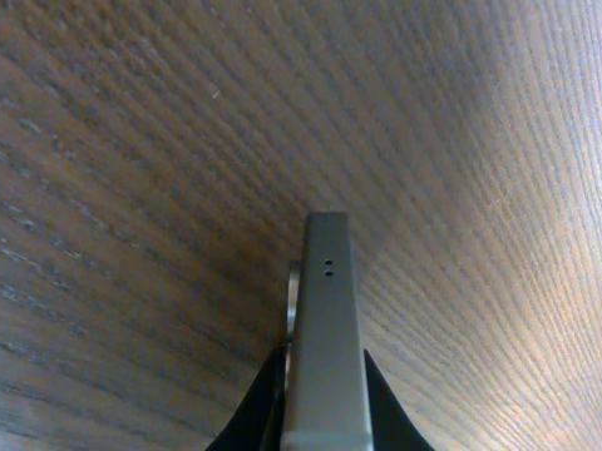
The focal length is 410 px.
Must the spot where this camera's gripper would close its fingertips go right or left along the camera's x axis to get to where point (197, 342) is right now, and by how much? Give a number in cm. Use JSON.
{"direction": "left", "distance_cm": 2.8}

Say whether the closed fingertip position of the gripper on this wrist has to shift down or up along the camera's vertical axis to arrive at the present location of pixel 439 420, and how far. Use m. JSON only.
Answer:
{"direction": "down", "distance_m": 0.041}

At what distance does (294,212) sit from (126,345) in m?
0.042

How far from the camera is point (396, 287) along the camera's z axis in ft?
0.363

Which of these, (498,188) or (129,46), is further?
(498,188)

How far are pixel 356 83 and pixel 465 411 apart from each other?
0.142 m

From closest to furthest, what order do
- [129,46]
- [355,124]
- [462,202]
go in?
[129,46]
[355,124]
[462,202]

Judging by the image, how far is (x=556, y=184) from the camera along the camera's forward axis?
0.419 ft

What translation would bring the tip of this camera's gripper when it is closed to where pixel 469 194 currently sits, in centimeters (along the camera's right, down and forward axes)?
(4.0, -4.3, 1.5)

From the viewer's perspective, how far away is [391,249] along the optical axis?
0.342 ft

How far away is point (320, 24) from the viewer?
0.242 feet

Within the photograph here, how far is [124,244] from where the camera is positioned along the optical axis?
7.4 cm

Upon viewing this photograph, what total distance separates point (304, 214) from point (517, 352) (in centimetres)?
12.8

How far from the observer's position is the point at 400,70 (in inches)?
3.34

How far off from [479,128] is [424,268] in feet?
0.133

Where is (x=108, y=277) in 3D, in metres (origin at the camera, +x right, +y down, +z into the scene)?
(-0.034, 0.009, 0.075)

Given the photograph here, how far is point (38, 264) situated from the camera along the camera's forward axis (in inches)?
2.71

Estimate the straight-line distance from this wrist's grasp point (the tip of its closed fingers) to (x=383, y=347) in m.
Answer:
0.030

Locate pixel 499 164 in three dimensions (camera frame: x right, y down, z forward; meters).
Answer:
(0.056, -0.017, 0.111)

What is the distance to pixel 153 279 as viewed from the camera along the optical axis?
0.258 ft

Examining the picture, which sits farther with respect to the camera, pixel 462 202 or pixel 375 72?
pixel 462 202

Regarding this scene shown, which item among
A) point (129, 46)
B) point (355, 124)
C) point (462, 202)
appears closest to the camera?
point (129, 46)

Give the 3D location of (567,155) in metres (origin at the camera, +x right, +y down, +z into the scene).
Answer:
(0.086, -0.023, 0.124)

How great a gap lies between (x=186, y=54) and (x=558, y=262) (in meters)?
0.149

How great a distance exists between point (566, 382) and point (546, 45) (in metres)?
0.182

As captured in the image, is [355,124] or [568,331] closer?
[355,124]

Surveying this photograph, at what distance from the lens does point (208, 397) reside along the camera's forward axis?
9.6 centimetres
